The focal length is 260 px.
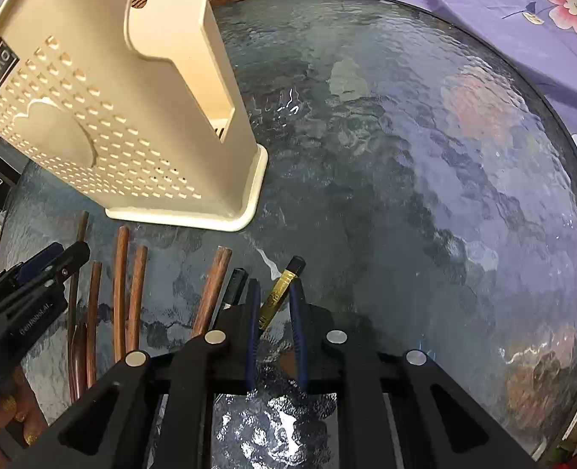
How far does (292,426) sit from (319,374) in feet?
0.241

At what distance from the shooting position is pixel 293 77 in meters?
0.201

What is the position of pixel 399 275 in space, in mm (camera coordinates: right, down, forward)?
(58, 22, 129)

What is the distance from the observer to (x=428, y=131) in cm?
15.6

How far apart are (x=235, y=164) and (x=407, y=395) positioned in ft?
0.439

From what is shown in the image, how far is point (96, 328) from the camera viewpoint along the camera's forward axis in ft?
0.481

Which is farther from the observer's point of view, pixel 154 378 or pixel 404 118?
pixel 404 118

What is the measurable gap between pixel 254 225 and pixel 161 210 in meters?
0.065

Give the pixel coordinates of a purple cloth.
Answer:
(486, 8)

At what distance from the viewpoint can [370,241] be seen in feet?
0.452

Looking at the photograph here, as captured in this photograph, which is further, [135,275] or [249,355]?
[135,275]

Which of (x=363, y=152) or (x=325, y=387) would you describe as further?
(x=363, y=152)

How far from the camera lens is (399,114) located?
6.51 inches

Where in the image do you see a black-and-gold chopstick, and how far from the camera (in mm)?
[279, 291], 119 mm

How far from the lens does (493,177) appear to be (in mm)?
135

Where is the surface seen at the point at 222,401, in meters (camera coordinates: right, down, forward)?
(-0.035, 0.093, 0.119)

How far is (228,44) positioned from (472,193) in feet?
0.995

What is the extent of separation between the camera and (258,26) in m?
0.261

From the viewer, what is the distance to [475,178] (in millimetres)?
138
